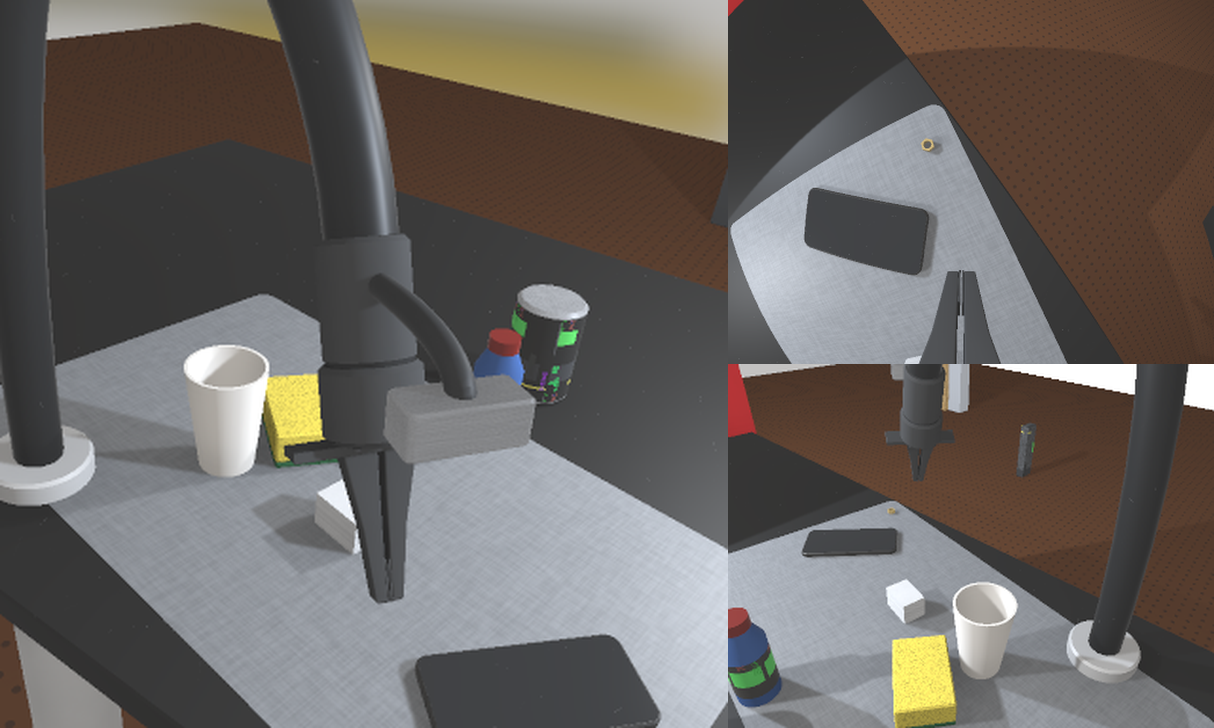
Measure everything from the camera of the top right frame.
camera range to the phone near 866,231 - 25.1 centimetres
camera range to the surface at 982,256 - 25.9 centimetres
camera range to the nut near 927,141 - 26.1 centimetres
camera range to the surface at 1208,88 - 99.7 centimetres
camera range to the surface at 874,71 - 27.3 centimetres
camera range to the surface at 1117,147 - 94.8 centimetres
